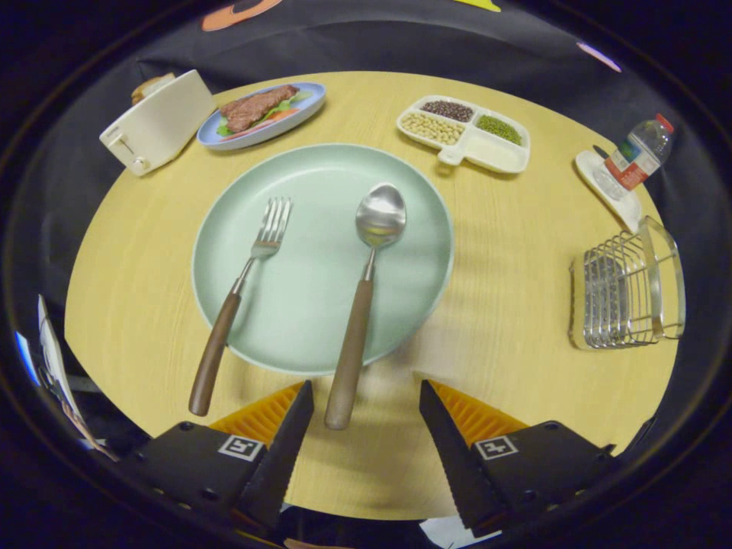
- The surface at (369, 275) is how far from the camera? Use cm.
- I'd say 17.1cm.
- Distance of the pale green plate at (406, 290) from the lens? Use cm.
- The depth is 17.1cm.
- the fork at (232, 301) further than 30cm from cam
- no
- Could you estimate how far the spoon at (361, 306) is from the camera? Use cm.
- Estimated at 15.1cm.
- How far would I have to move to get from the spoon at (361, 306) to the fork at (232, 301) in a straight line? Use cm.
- 9.1cm
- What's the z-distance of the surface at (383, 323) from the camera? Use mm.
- It's about 162mm away.
